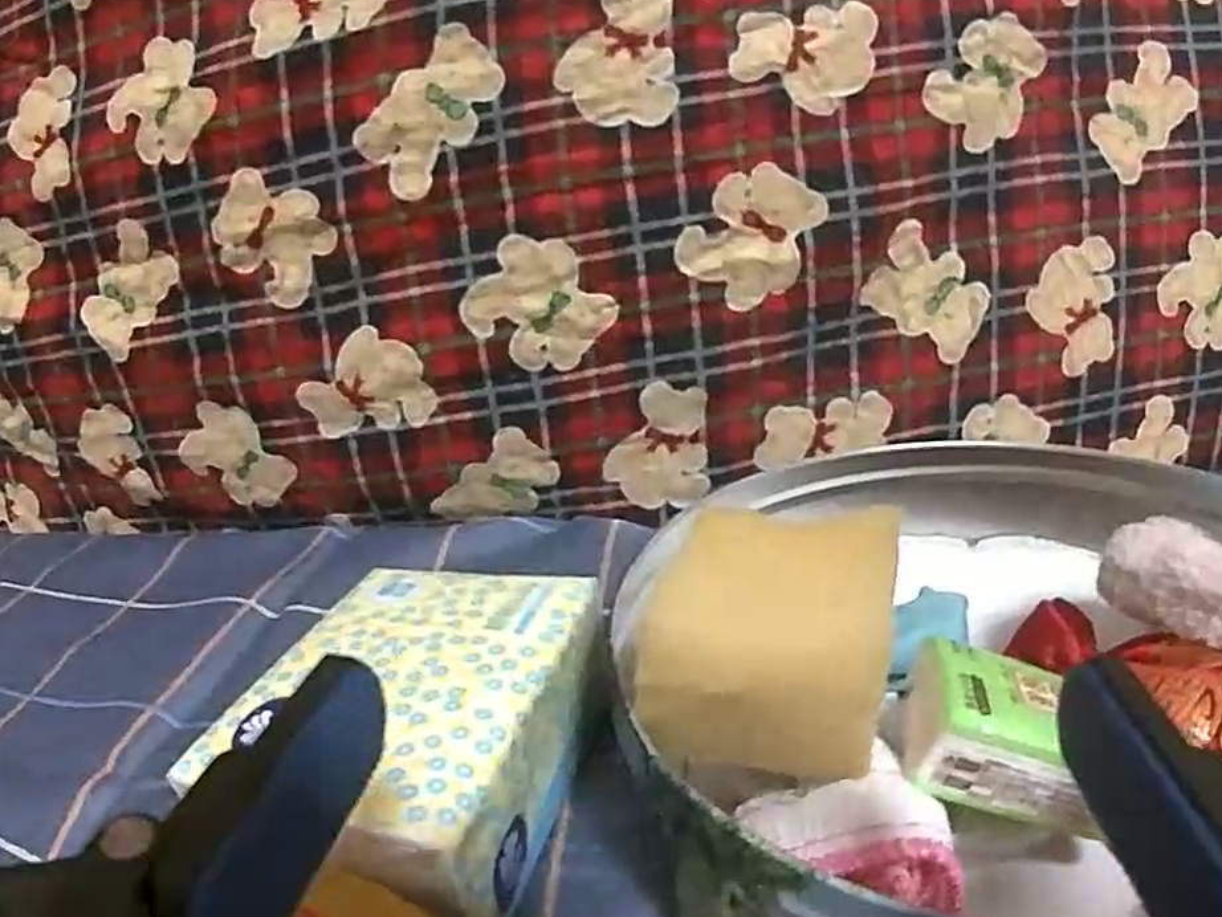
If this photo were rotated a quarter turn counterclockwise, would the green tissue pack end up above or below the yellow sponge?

above

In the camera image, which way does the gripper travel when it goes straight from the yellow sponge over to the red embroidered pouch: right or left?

right

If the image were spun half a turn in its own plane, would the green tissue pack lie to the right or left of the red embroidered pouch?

right

